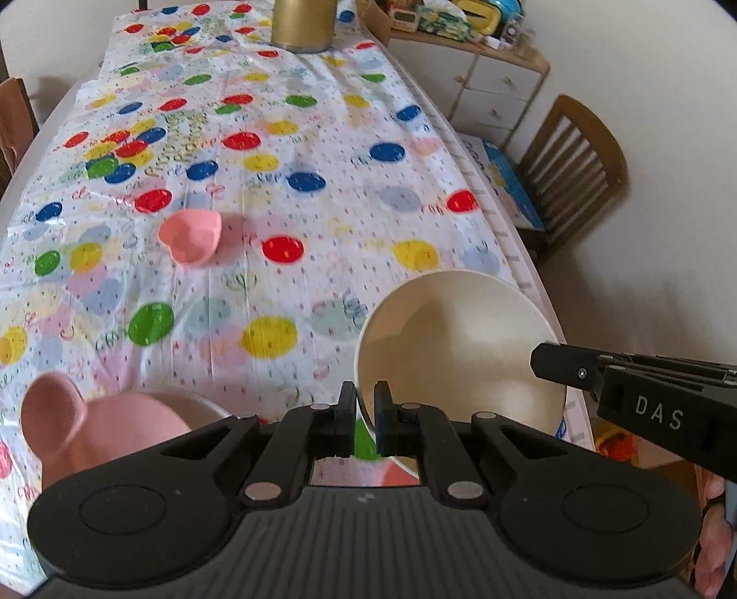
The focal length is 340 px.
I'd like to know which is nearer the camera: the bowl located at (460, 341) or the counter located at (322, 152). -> The bowl
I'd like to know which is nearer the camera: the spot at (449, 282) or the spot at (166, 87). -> The spot at (449, 282)
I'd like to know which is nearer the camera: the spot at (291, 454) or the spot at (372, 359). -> The spot at (291, 454)
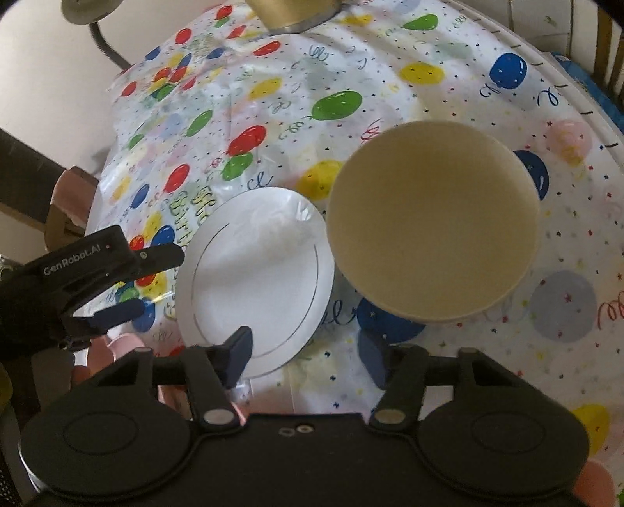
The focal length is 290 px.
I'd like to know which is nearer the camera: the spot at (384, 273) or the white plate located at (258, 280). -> The spot at (384, 273)
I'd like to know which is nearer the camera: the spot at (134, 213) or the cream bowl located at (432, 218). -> The cream bowl located at (432, 218)
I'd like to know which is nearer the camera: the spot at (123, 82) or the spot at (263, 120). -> The spot at (263, 120)
